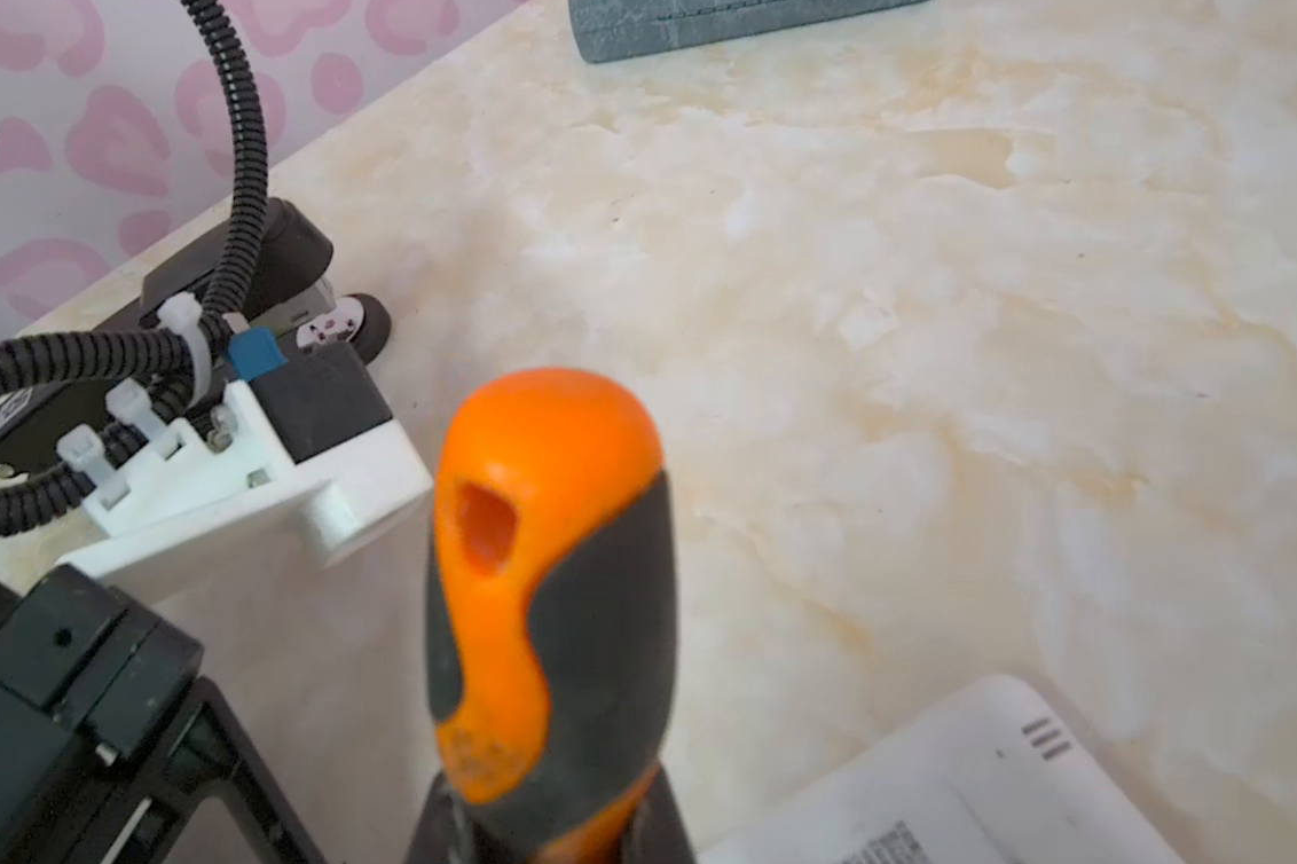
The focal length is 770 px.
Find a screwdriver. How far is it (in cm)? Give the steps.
Pixel: (517, 751)
Endpoints: (431, 713), (667, 713)
Span in the image = 667 - 431 = 236 px
Real span ~ 2.0 cm
Distance = focal length * real span / span in the image = 770 * 2.0 / 236 = 6.5 cm
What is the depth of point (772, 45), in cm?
34.1
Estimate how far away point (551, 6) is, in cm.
42.8
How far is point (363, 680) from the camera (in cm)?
21.5
